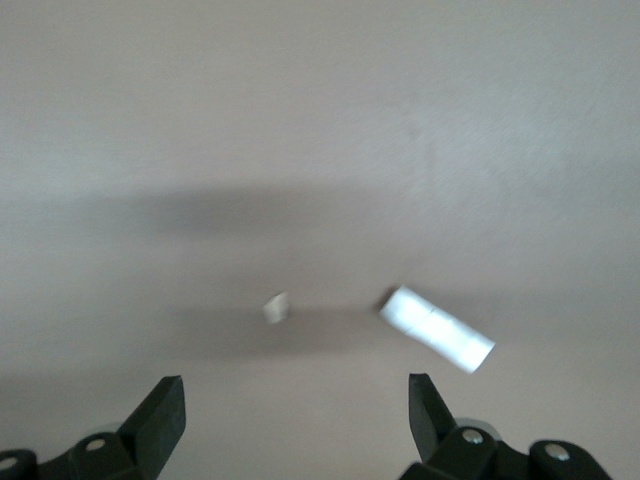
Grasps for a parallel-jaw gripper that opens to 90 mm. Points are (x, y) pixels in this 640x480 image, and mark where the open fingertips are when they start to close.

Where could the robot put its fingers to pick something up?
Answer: [[415, 351], [451, 298]]

